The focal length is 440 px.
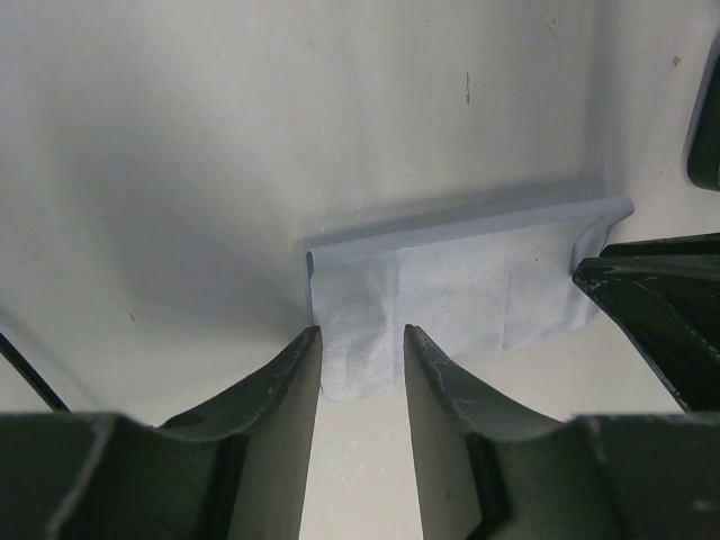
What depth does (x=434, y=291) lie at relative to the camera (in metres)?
0.167

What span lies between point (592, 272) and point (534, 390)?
0.224ft

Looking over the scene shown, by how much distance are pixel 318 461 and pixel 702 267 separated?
15.3 centimetres

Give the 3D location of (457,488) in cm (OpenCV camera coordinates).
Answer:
(1.4, 3.3, 6.7)

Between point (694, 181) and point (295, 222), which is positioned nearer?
point (295, 222)

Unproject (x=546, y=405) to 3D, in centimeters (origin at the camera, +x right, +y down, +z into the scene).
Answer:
(9.3, 6.7, 22.3)

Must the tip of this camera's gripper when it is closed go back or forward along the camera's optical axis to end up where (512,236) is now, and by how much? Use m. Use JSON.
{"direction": "forward", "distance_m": 0.021}

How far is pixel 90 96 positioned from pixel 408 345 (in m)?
0.105

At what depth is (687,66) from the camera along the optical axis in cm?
18.5

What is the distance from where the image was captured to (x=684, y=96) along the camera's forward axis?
190 millimetres

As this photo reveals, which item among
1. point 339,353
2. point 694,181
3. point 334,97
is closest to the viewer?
point 334,97

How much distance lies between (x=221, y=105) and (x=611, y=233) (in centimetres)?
17.5

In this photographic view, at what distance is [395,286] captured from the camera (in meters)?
0.158

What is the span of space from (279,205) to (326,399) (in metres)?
0.076

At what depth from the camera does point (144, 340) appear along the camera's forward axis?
130 mm

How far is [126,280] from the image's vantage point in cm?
12.3

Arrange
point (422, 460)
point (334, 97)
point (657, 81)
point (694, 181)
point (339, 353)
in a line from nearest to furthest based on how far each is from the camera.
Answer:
point (422, 460)
point (334, 97)
point (339, 353)
point (657, 81)
point (694, 181)

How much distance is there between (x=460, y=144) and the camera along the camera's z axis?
0.500 feet

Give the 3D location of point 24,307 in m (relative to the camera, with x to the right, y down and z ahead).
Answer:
(-0.090, 0.009, 0.115)

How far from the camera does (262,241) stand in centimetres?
13.5

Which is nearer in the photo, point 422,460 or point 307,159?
point 422,460

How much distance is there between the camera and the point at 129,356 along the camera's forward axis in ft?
0.426

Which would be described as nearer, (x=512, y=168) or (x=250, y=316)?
(x=250, y=316)

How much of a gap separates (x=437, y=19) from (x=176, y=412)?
149 mm

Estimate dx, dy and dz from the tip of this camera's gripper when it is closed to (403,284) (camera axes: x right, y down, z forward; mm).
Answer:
(16, -14, 10)

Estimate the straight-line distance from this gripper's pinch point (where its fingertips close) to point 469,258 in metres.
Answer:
0.052

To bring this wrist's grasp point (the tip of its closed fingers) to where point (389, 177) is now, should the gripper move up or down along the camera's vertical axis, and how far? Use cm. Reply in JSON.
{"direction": "up", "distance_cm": 5.0}
